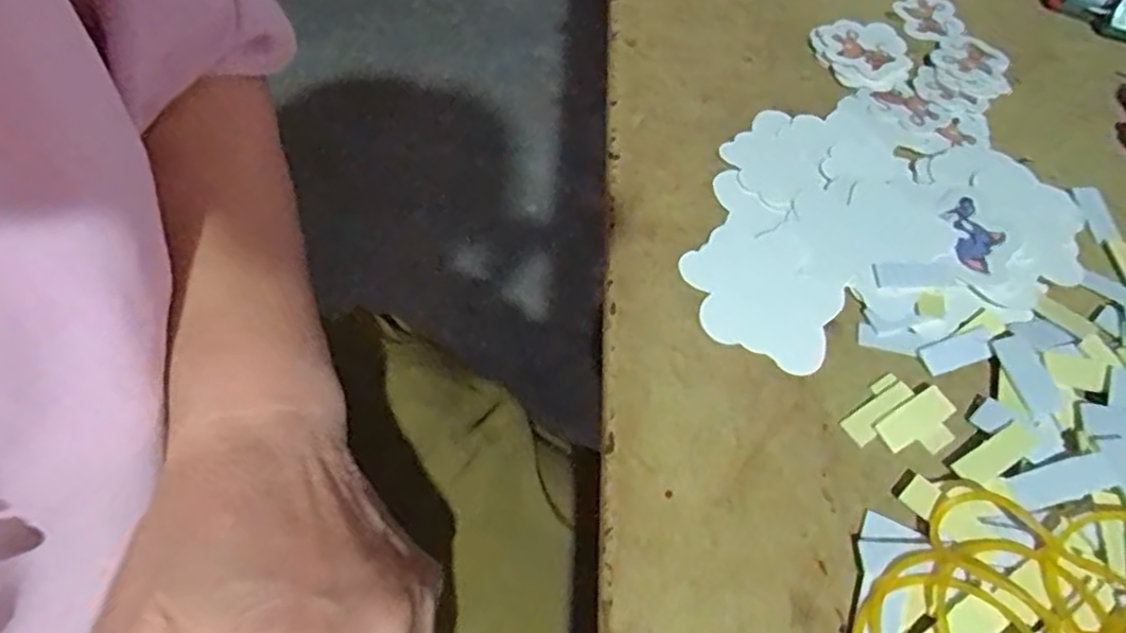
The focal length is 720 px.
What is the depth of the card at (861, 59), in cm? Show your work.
Edge pixels: (813, 51), (912, 60)
True size ≈ 4.9 cm
Apparent size = √((912 − 813)² + (60 − 51)²) = 99 px
Depth = focal length × true size ÷ apparent size = 720 × 4.9 ÷ 99 = 35.6 cm
